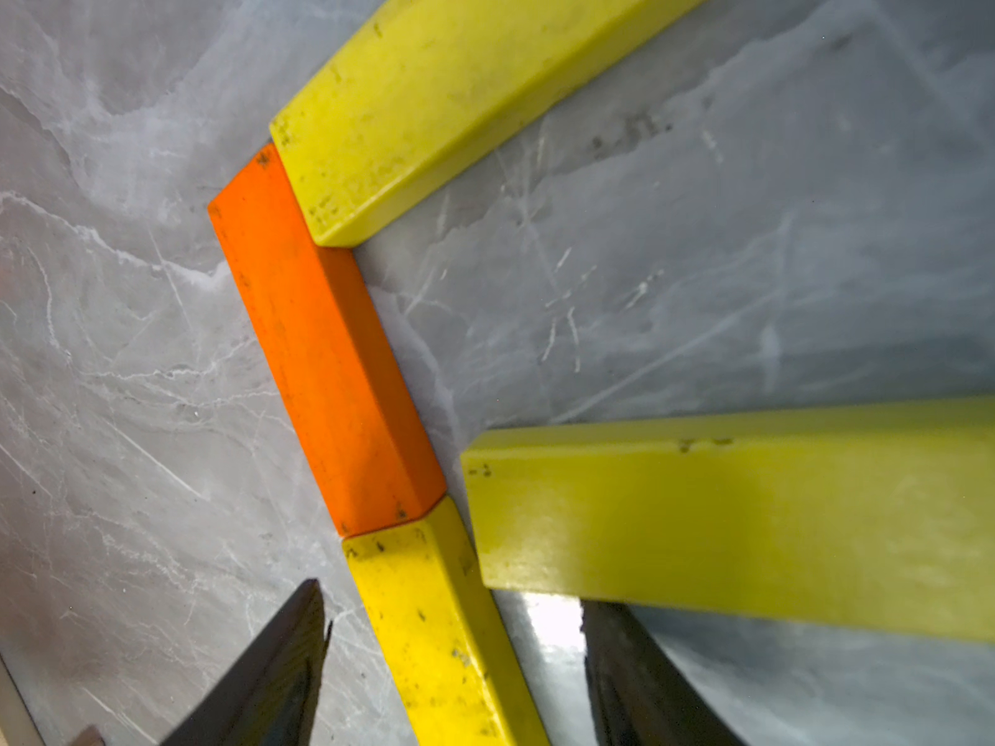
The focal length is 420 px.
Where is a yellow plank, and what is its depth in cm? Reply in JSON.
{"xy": [415, 568], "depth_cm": 10.0}
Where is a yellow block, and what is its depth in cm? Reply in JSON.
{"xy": [883, 516], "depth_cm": 6.1}
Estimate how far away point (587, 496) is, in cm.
7.9
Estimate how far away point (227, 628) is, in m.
0.167
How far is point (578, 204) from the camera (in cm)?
8.5
